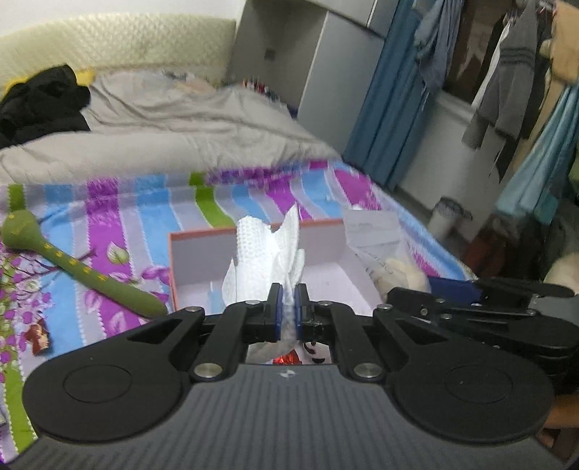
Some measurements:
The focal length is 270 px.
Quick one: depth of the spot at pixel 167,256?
Roughly 18.2 inches.
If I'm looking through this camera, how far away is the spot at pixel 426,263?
23.9 inches from the camera.
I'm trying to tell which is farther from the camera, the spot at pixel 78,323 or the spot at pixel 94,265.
That would be the spot at pixel 94,265.
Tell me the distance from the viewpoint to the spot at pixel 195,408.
I'd estimate 1.7 inches.
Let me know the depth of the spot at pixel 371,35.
66.8 inches.
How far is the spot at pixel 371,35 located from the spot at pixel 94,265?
They're about 90.5 inches apart.
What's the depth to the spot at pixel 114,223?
I'd estimate 18.6 inches.
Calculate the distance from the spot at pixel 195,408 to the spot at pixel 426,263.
It's about 26.3 inches.
